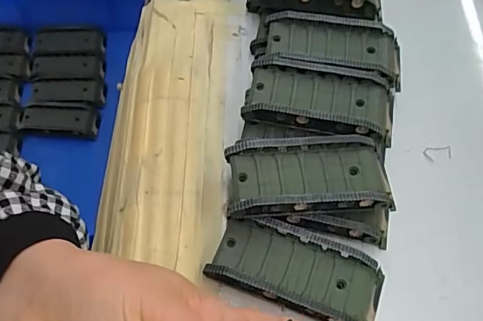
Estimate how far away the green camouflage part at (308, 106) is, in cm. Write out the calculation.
Endpoints: (246, 92), (391, 118)
Real size: about 9.9 cm
Size in pixels = sqrt((391 - 246)^2 + (118 - 92)^2) = 147 px
Focal length: about 470 px
Distance = focal length * real size / size in pixels = 470 * 9.9 / 147 = 31.7 cm
